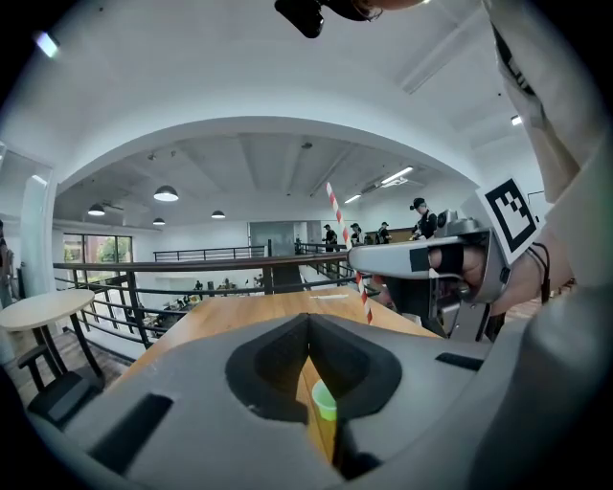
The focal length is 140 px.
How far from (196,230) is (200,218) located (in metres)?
0.57

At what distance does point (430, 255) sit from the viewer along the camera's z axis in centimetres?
9.8

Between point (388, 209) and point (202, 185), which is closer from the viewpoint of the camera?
point (202, 185)

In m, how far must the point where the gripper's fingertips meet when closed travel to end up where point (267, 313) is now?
0.67

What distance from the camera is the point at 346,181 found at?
546.3 cm

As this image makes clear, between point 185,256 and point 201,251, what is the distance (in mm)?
900

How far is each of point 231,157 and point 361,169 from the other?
13.793 feet

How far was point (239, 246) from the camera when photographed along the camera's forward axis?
21.483 feet

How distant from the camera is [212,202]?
5.90m

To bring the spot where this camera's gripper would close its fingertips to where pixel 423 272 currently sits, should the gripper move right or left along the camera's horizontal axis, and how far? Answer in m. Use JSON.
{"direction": "right", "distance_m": 0.087}

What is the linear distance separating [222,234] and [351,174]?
613.4 cm

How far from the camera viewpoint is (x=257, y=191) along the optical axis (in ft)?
21.27

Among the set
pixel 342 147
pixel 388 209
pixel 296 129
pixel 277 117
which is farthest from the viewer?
pixel 388 209

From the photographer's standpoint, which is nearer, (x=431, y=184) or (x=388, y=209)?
(x=431, y=184)

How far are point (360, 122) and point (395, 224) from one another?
5.36 metres

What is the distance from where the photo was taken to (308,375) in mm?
316

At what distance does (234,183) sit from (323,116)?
5415 mm

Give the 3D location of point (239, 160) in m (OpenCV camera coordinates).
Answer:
(-2.038, -2.549, 3.817)

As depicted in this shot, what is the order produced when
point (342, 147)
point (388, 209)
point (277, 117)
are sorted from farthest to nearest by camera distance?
point (388, 209), point (342, 147), point (277, 117)

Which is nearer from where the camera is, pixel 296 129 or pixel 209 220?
pixel 296 129

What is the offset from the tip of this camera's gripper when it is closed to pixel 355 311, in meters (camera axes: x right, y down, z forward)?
(0.233, 0.282, 0.543)

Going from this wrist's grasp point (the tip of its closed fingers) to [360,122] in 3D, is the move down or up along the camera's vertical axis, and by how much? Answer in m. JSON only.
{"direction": "up", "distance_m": 1.262}

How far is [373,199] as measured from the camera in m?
6.47

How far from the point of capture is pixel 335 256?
1.16 metres

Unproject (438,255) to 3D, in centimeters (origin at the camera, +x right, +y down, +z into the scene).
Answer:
(11.0, 1.0, 9.7)

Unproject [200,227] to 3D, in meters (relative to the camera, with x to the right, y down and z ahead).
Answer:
(-4.947, -0.765, 5.834)

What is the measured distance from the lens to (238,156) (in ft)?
11.88
